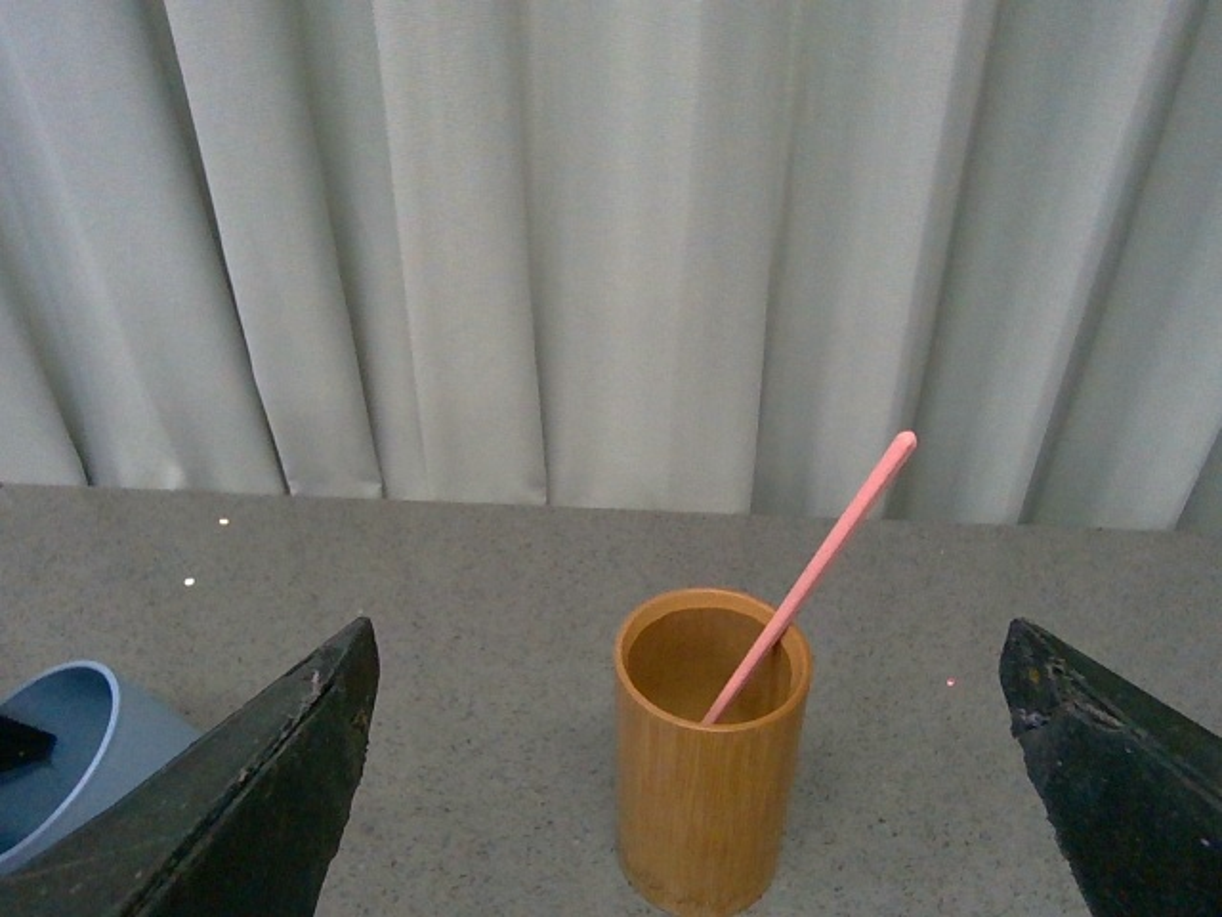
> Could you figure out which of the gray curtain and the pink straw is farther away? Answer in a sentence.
Between the gray curtain and the pink straw, the more distant from the lens is the gray curtain.
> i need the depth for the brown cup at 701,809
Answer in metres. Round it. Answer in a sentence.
The brown cup at 701,809 lies at roughly 0.30 m from the camera.
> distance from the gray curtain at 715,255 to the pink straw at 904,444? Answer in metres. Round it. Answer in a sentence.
The estimated distance from the pink straw at 904,444 to the gray curtain at 715,255 is 0.27 m.
